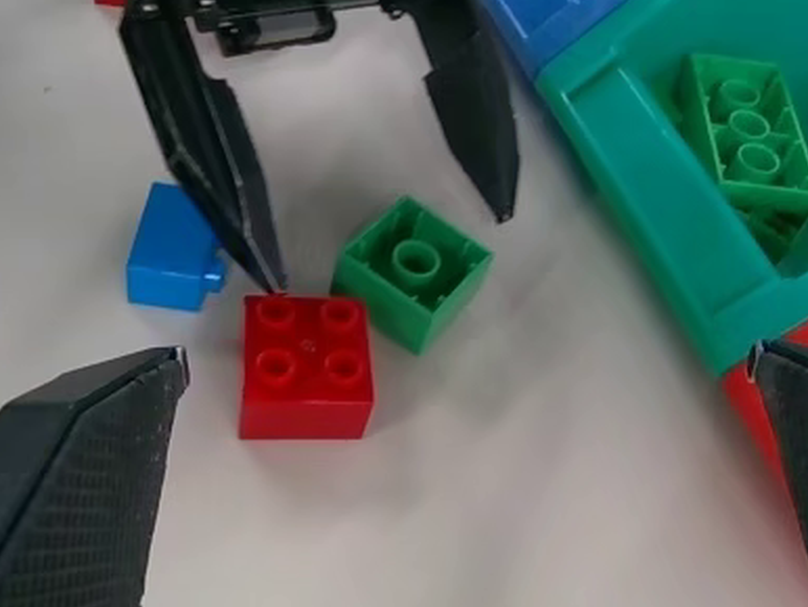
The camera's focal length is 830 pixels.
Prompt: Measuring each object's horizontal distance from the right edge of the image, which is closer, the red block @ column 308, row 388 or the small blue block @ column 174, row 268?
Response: the red block

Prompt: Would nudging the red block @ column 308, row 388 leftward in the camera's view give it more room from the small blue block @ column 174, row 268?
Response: no

